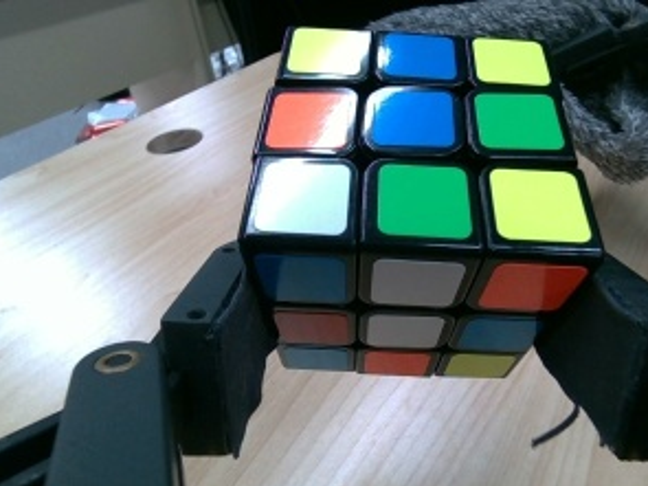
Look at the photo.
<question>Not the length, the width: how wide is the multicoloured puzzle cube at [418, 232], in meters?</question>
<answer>0.060 meters</answer>
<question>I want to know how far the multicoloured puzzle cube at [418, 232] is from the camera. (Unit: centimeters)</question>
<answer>8.0 centimeters</answer>
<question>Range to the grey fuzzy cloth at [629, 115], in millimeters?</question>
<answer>195 millimeters</answer>
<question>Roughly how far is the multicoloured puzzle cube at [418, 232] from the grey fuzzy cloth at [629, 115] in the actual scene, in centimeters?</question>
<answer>16.4 centimeters</answer>
